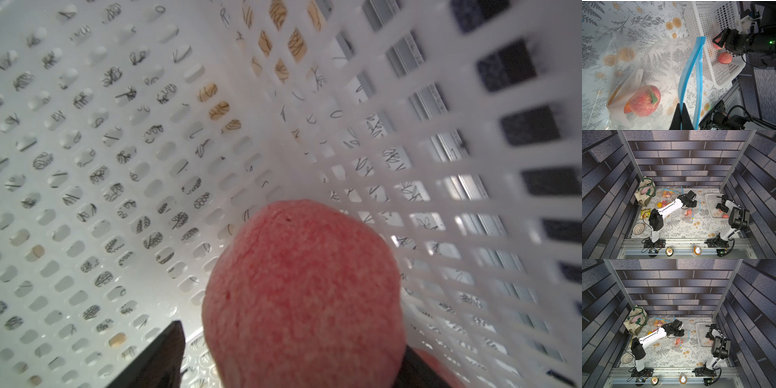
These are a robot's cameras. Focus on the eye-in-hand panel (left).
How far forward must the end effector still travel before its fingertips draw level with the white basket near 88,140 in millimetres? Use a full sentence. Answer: The forward offset of the white basket near 88,140 from the gripper's fingertips along the tool axis is 46 mm.
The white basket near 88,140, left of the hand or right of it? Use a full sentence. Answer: Horizontally, the white basket near 88,140 is offset from the gripper to the left.
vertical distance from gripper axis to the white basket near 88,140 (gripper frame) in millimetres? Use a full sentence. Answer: In the eye-in-hand camera, the up/down gap between the gripper's aim and the white basket near 88,140 is 65 mm up.
